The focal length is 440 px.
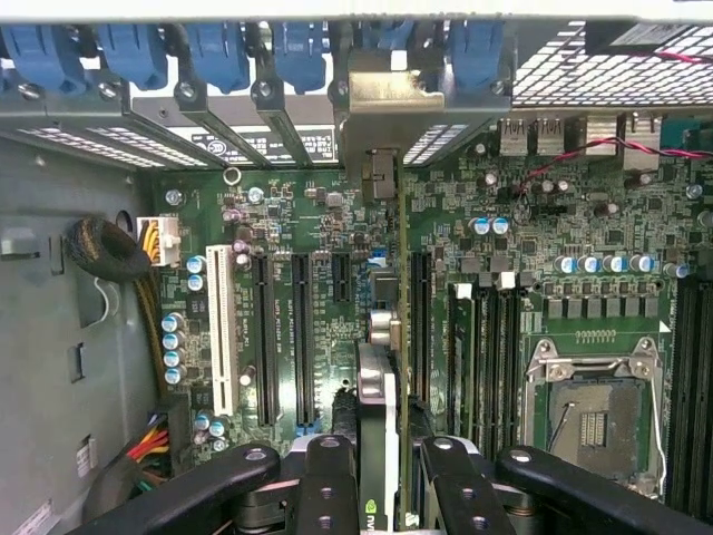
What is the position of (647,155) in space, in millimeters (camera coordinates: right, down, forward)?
(133, -53, 197)

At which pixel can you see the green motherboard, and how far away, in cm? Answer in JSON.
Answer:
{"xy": [524, 223], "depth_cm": 22.8}

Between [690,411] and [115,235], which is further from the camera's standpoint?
[690,411]

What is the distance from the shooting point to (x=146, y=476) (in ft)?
0.64

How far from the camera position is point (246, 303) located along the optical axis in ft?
0.75

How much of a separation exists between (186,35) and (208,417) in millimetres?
185

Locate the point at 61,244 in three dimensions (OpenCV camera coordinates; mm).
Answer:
(-110, -11, 163)

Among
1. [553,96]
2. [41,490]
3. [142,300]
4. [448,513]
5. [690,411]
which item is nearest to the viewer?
[448,513]

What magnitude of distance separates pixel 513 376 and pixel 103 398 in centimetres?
19.9

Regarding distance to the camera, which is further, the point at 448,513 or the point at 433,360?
the point at 433,360

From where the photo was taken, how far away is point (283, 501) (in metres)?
0.09

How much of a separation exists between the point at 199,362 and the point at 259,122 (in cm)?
14.4

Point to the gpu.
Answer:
(379, 369)

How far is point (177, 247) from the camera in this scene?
0.22 metres

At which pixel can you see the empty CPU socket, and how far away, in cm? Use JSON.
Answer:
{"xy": [591, 414], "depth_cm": 23.9}

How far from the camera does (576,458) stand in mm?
240

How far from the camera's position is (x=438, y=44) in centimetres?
11.1

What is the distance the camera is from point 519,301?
22.5cm

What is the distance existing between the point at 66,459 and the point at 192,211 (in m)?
0.12

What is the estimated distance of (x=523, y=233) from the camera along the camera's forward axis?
0.23 m
